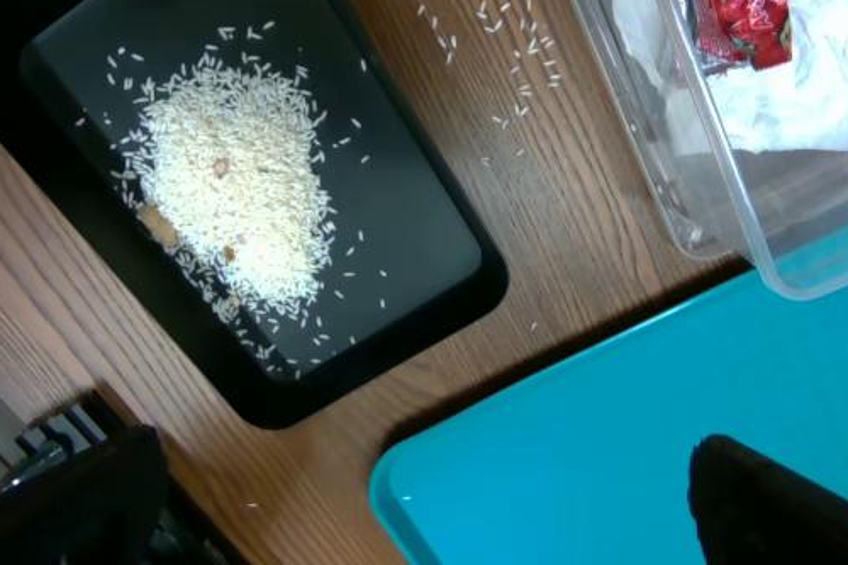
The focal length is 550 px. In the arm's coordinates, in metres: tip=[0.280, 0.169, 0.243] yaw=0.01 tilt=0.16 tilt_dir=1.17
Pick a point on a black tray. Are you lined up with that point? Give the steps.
Black tray: pixel (83, 4)
Going straight down, the gripper lands at: (404, 189)
Error right in the image ≈ -0.172 m
Error up in the image ≈ 0.101 m
Image right, in the arm's axes = (cos(yaw), sin(yaw)) = (cos(0.01), sin(0.01)) = (1.000, 0.010)
Image up, in the arm's axes = (-sin(yaw), cos(yaw)) = (-0.010, 1.000)
Move = error right * image right + error up * image up = -0.172 * (1.000, 0.010) + 0.101 * (-0.010, 1.000) = (-0.173, 0.099) m
Target = tip + move = (0.280, 0.169) + (-0.173, 0.099) = (0.107, 0.268) m
Length of the move = sqrt((-0.173)^2 + 0.099^2) = 0.199 m
Lined up (within 0.02 m)? 0.199 >= 0.02, so no
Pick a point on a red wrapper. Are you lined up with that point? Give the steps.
Red wrapper: pixel (743, 12)
Going straight down, the gripper lands at: (404, 189)
Error right in the image ≈ 0.170 m
Error up in the image ≈ 0.097 m
Image right, in the arm's axes = (cos(yaw), sin(yaw)) = (cos(0.01), sin(0.01)) = (1.000, 0.010)
Image up, in the arm's axes = (-sin(yaw), cos(yaw)) = (-0.010, 1.000)
Move = error right * image right + error up * image up = 0.170 * (1.000, 0.010) + 0.097 * (-0.010, 1.000) = (0.169, 0.099) m
Target = tip + move = (0.280, 0.169) + (0.169, 0.099) = (0.449, 0.268) m
Length of the move = sqrt(0.169^2 + 0.099^2) = 0.196 m
Lined up (within 0.02 m)? 0.196 >= 0.02, so no
